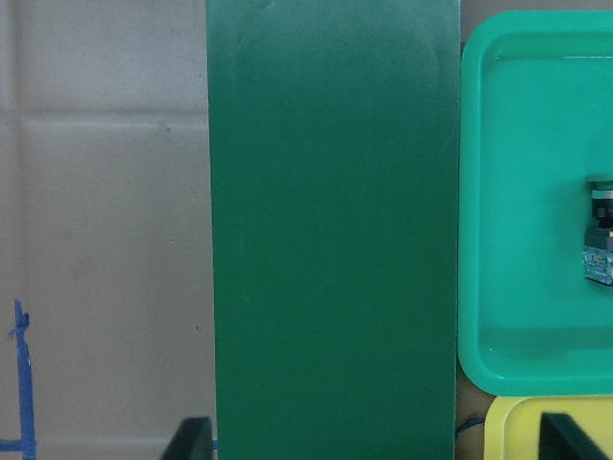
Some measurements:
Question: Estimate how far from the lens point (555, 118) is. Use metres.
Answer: 0.380

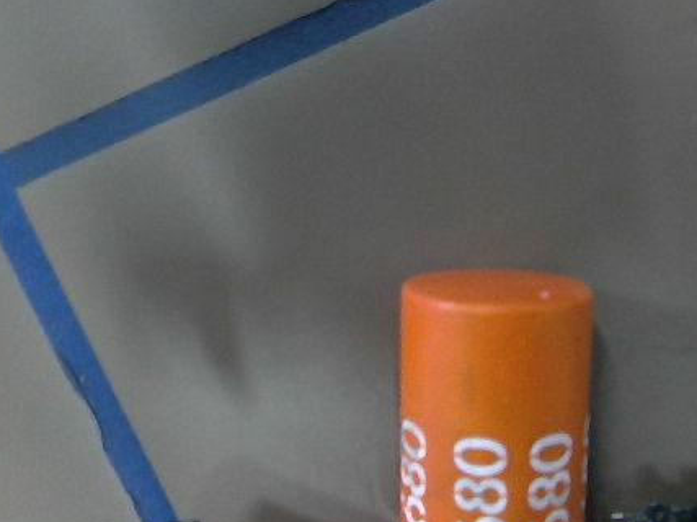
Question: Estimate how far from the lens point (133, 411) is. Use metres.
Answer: 0.211

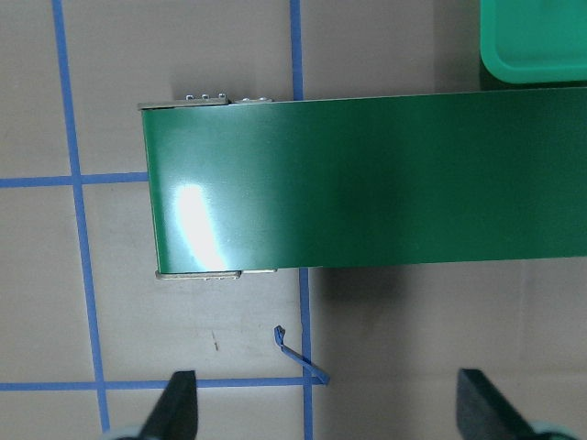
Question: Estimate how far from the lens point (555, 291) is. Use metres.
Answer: 0.464

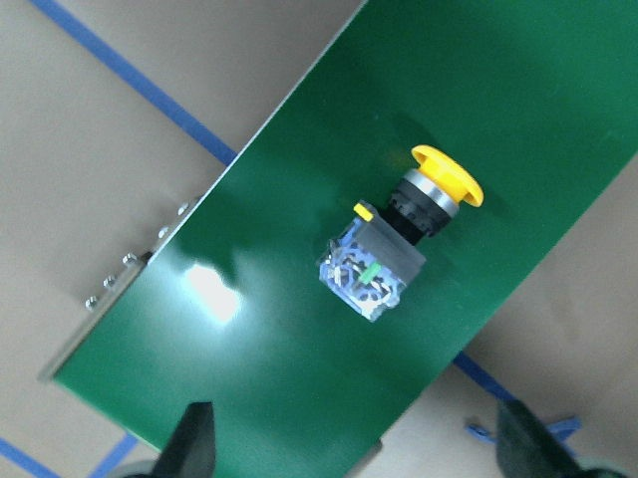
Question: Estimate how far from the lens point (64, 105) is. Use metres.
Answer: 0.270

